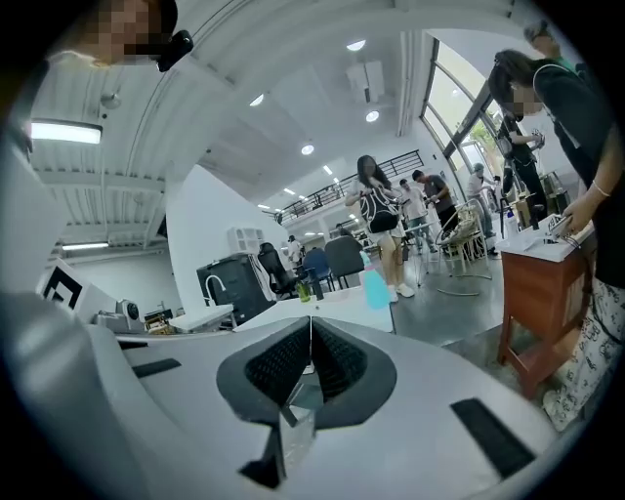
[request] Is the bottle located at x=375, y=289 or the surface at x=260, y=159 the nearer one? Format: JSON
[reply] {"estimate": "bottle located at x=375, y=289"}
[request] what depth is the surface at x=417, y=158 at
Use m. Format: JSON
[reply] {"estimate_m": 4.69}
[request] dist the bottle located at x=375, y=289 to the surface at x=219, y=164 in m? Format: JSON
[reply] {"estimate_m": 7.12}
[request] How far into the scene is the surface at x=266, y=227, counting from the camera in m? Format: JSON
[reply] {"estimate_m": 4.31}
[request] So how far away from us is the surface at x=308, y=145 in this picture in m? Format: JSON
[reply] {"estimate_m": 4.91}
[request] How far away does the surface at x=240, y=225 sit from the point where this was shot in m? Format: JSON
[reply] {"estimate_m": 3.40}
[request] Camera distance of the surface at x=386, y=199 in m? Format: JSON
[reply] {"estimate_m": 1.26}
